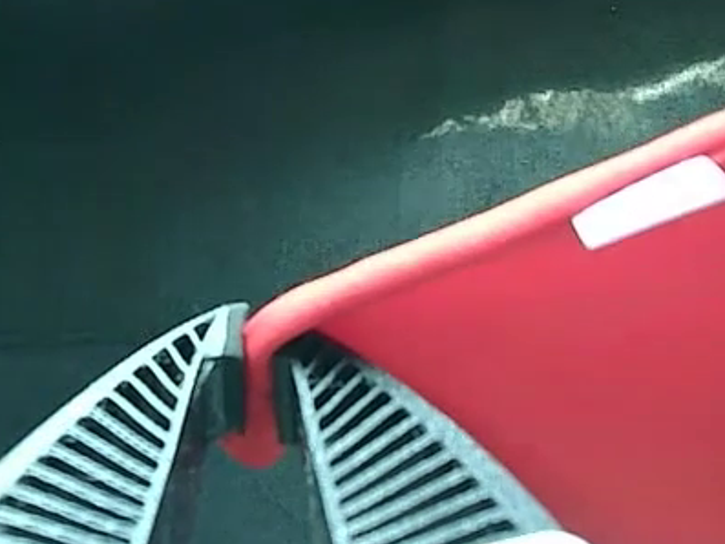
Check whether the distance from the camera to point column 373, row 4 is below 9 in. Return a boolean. False
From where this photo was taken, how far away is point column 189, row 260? Roughly 458 mm
